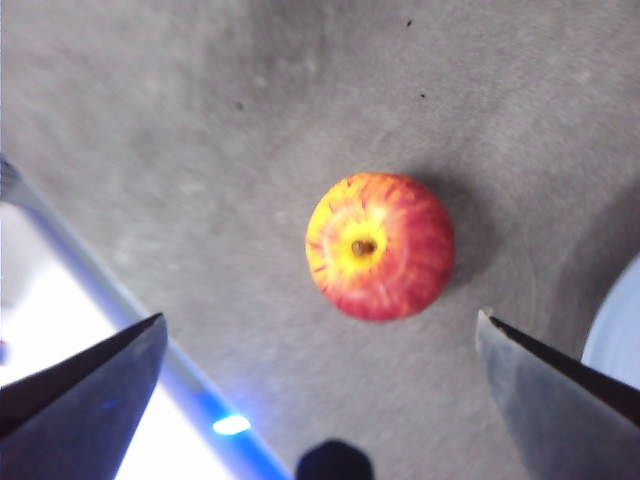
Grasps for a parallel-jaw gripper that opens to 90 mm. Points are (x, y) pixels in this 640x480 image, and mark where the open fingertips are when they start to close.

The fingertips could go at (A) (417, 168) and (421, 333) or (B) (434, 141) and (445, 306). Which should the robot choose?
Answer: A

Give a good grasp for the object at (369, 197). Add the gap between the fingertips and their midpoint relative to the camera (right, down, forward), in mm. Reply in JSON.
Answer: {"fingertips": [[350, 331], [419, 166]], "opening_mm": 90, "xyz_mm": [29, 5, 227]}

